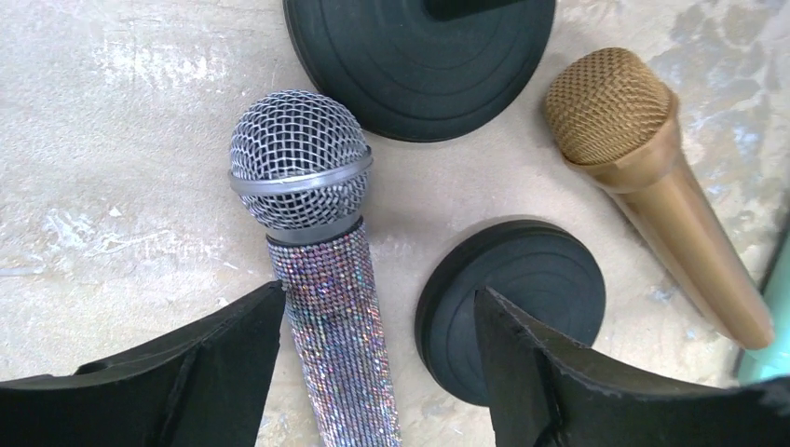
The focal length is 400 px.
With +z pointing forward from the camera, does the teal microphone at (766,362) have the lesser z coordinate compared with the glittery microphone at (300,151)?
no
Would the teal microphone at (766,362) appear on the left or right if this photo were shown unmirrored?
right
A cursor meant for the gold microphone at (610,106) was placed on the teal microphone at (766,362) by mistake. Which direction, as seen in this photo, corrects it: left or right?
left
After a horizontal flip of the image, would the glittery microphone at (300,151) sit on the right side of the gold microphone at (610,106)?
yes
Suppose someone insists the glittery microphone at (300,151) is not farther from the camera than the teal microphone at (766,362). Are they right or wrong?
right
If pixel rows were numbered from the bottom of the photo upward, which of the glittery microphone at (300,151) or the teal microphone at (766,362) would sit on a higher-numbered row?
the glittery microphone
